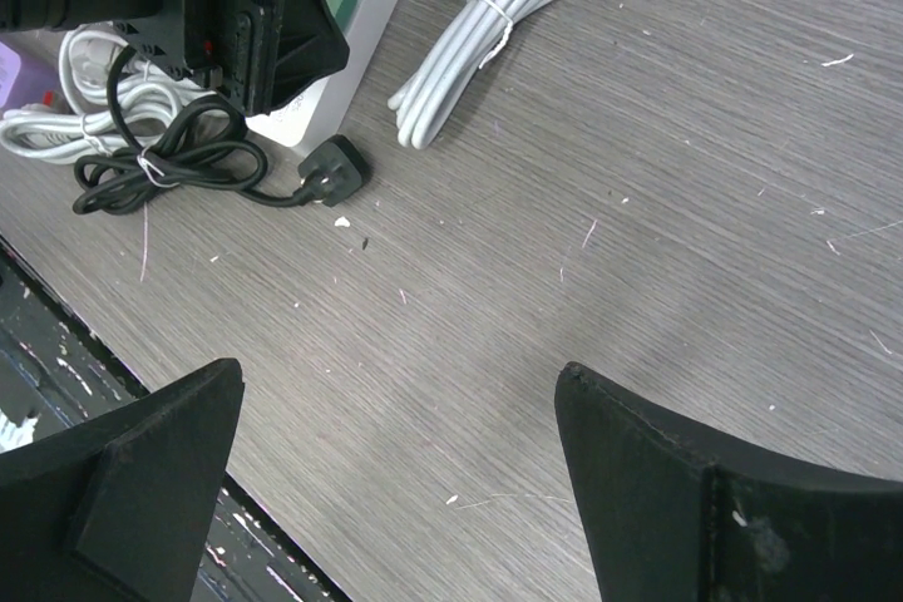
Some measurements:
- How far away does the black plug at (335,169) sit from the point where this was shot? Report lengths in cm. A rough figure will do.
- Roughly 32 centimeters from the viewpoint.
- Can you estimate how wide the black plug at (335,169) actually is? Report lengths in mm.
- Close to 39 millimeters.
